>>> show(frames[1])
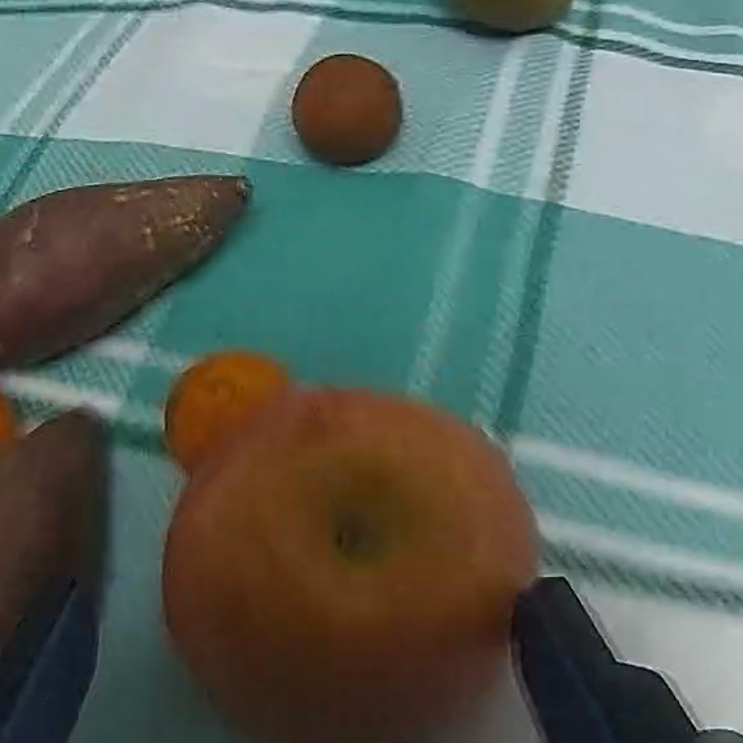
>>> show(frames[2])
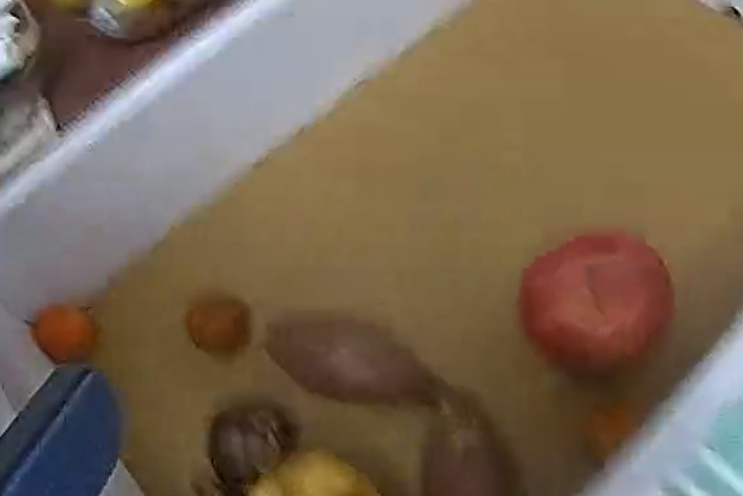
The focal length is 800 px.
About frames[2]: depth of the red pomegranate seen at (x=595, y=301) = 32.3 cm.
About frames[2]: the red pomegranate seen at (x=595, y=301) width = 6.7 cm.
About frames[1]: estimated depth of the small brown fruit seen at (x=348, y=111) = 21.1 cm.
